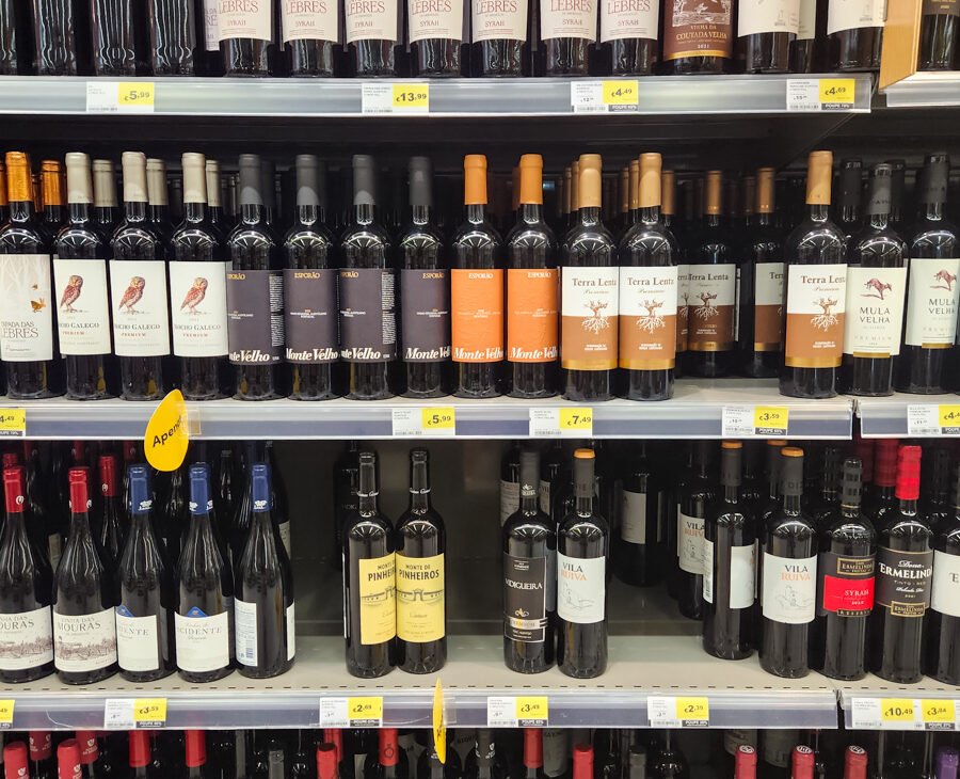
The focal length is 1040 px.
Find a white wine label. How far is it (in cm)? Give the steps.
Position in the image: (140, 308)
Endpoints: (134, 259), (144, 356)
Span in the image = √((144 - 134)² + (356 - 259)²) = 98 px
True span ≈ 12.0 cm
Distance = focal length × true span / span in the image = 1040 × 12.0 / 98 = 127.3 cm
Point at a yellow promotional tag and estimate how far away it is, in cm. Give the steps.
Position in the image: (168, 433)
Endpoints: (161, 470), (174, 390)
Span in the image = √((174 - 161)² + (470 - 390)²) = 81 px
True span ≈ 9.6 cm
Distance = focal length × true span / span in the image = 1040 × 9.6 / 81 = 123.3 cm
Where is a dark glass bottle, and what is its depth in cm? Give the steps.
Position in the image: (140, 290)
Endpoints: (133, 152), (144, 399)
Span in the image = √((144 - 133)² + (399 - 152)²) = 247 px
True span ≈ 30.6 cm
Distance = focal length × true span / span in the image = 1040 × 30.6 / 247 = 128.8 cm
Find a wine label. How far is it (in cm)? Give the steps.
Position in the image: (815, 315)
Endpoints: (812, 367), (818, 265)
Span in the image = √((818 - 812)² + (367 - 265)²) = 102 px
True span ≈ 12.6 cm
Distance = focal length × true span / span in the image = 1040 × 12.6 / 102 = 128.5 cm
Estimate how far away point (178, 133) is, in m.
1.525
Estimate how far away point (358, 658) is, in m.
1.316
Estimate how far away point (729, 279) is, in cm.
142.1
